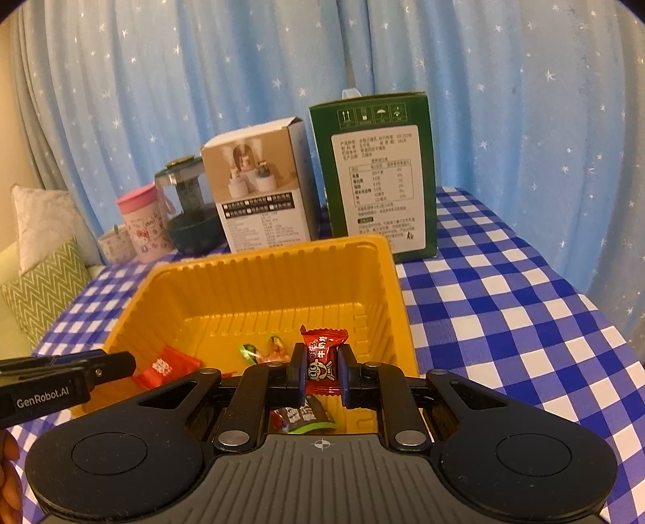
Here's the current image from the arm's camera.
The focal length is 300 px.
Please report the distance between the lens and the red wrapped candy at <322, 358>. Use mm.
133
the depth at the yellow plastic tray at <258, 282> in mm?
312
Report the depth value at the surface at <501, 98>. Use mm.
453
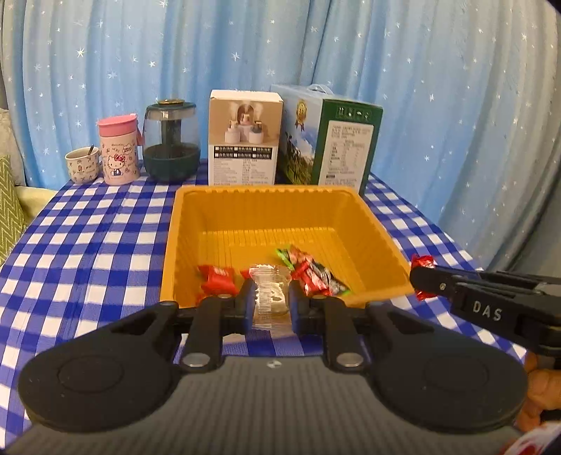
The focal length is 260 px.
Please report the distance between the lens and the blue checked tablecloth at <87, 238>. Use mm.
332
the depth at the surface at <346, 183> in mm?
471
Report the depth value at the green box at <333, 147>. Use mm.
421
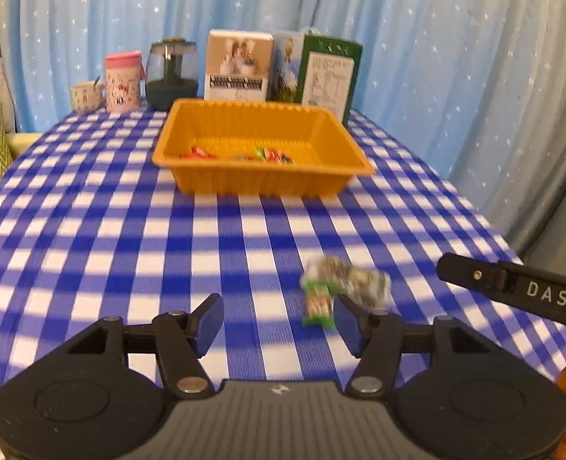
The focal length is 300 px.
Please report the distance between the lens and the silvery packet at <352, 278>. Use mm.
270
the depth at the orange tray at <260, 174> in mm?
351
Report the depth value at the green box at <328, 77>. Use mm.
513
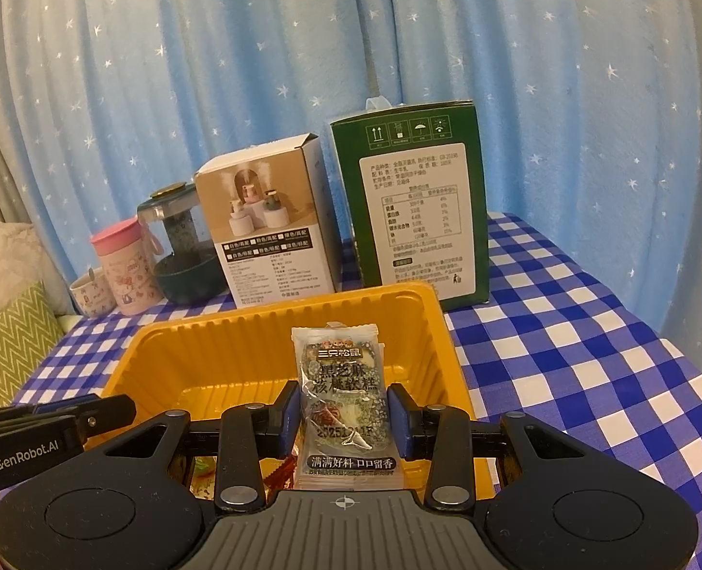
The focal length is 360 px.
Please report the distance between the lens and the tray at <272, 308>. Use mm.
289
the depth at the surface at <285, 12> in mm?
442
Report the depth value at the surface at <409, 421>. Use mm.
95
